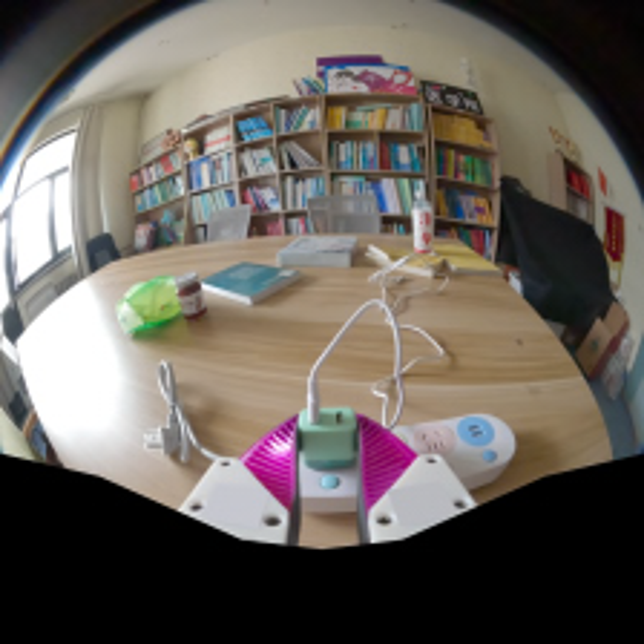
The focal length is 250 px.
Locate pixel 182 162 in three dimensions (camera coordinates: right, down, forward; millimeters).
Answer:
(-1445, -1640, 1883)

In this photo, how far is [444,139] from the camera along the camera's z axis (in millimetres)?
1426

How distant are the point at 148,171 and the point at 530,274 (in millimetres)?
3980

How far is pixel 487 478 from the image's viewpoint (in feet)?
0.508

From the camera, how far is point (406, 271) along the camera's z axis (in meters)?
0.642

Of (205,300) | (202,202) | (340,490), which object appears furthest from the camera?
(202,202)

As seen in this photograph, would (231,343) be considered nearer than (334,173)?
Yes

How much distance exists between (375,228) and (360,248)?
0.742m

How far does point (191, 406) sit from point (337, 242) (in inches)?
25.09

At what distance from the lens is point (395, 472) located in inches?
3.35

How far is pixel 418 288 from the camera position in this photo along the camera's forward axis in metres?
0.550

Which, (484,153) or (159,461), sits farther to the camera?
(484,153)

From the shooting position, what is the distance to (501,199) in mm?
1489

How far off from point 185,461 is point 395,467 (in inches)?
9.33

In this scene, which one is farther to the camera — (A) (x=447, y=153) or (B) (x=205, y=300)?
(A) (x=447, y=153)

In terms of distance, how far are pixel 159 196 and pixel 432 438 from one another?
3.229 meters

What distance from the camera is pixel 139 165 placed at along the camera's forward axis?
205.5cm

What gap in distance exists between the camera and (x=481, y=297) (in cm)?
50.0

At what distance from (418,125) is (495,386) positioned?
6.929 ft

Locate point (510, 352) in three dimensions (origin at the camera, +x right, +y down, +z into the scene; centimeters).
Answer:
(31.1, 5.1, 32.7)

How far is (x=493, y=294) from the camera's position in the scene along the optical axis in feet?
1.674

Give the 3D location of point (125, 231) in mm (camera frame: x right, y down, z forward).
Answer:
(-2527, -1151, 2281)

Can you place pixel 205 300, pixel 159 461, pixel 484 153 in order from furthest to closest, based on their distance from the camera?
pixel 484 153, pixel 205 300, pixel 159 461
